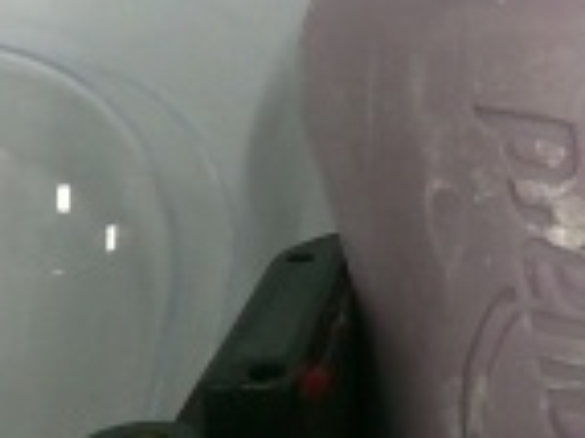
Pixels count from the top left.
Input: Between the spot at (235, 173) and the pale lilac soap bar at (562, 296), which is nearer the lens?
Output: the pale lilac soap bar at (562, 296)
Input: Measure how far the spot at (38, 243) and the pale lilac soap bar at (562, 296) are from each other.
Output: approx. 7.7 centimeters
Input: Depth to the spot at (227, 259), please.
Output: approx. 12.0 centimeters
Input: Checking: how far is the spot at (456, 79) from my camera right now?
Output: approx. 7.5 centimeters
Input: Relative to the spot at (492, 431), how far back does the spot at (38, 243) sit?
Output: approx. 5.3 centimeters
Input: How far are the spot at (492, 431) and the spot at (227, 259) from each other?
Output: approx. 5.5 centimeters
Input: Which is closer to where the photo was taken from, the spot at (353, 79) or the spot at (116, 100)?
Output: the spot at (353, 79)
